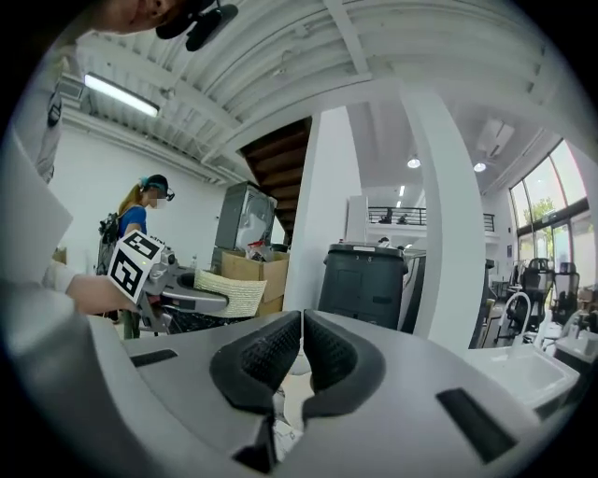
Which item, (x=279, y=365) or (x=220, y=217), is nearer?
(x=279, y=365)

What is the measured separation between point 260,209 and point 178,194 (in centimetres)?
229.5

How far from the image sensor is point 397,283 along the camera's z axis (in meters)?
0.783

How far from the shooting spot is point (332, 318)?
0.292 feet

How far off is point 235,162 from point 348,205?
2167mm

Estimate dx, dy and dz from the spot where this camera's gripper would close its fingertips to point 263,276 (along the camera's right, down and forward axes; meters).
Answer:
(-0.231, 0.181, 0.753)

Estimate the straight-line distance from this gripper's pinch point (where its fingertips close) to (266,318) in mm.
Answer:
25

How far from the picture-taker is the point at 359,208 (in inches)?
79.36

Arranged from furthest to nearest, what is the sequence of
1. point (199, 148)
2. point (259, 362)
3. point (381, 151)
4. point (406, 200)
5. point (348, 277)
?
point (406, 200) > point (381, 151) > point (199, 148) > point (348, 277) > point (259, 362)

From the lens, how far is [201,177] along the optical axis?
8.894ft

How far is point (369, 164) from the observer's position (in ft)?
11.061

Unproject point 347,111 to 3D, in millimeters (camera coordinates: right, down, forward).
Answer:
(861, -2433, 2062)

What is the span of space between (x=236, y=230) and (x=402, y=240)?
19.528 feet

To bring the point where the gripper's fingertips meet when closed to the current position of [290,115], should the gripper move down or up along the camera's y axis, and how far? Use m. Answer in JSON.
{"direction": "up", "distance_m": 1.455}

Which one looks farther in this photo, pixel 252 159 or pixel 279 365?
pixel 252 159

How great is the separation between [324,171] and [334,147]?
0.565 metres

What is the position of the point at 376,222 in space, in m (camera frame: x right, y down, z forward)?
(3.249, -0.748, 5.738)

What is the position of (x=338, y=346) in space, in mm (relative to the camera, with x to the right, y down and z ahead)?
(21, 60, 67)

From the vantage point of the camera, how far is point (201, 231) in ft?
9.534

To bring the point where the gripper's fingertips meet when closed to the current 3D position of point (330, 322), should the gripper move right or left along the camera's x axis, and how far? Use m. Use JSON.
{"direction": "right", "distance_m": 0.026}

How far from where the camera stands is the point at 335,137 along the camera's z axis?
5.177 ft

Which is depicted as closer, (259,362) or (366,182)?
(259,362)

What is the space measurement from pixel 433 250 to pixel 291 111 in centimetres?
177.3

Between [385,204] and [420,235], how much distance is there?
74.27 inches

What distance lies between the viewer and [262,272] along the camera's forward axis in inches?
33.68

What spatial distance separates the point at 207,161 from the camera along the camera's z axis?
7.245 feet

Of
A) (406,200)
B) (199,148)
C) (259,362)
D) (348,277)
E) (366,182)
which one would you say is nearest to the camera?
(259,362)
